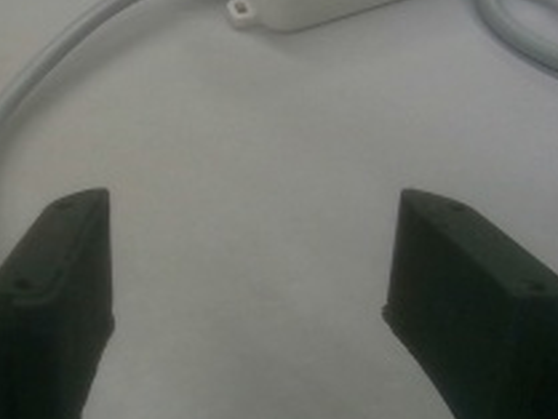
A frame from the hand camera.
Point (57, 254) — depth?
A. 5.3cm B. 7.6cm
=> B
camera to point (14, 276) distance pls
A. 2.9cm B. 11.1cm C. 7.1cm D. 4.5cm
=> C
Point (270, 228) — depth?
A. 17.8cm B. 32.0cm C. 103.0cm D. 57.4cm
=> A
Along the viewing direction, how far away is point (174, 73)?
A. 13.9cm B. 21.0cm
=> B
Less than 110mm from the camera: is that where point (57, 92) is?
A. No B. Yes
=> A
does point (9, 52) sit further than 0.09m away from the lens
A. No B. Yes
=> B
